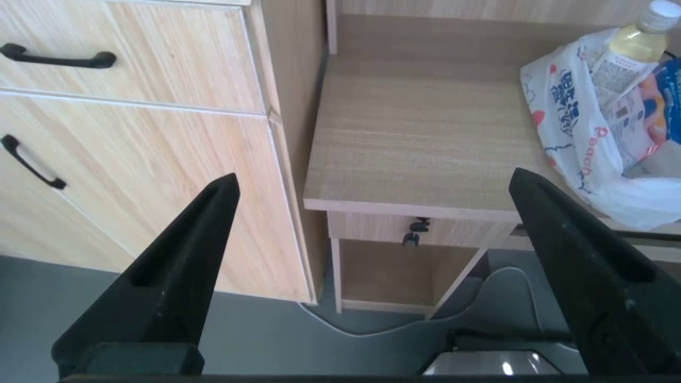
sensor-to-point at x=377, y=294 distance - 102.3 centimetres
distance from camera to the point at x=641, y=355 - 7.3 centimetres
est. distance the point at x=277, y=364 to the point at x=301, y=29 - 91.4 centimetres
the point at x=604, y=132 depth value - 43.7 centimetres
